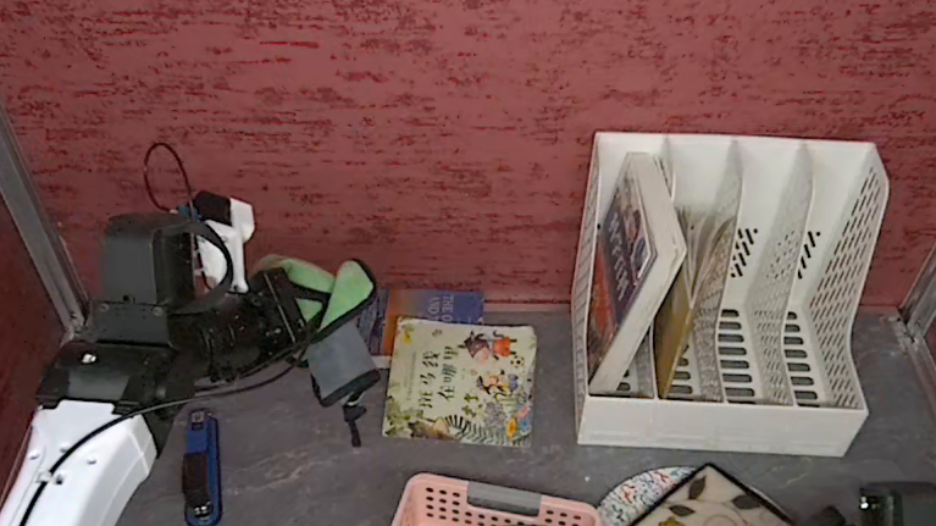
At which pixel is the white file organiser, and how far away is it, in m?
(725, 293), 1.053 m
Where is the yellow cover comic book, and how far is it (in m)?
(693, 299), 0.920 m
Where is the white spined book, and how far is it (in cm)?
(642, 252), 95.5 cm
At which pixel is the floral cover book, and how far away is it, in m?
(452, 381), 1.129 m
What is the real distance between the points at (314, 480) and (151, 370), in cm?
51.0
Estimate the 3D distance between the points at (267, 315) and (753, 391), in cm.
69.9
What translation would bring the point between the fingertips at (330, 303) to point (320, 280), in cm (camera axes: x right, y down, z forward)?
-0.8, -2.0, -0.7
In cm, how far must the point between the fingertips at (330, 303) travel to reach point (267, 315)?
10.2
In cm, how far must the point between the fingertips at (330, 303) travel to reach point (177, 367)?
22.3
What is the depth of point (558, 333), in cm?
121.4
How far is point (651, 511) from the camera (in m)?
1.00
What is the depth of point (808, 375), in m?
1.16
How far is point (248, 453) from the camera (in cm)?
108.8
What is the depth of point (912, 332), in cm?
127.0
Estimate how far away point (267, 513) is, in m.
1.03
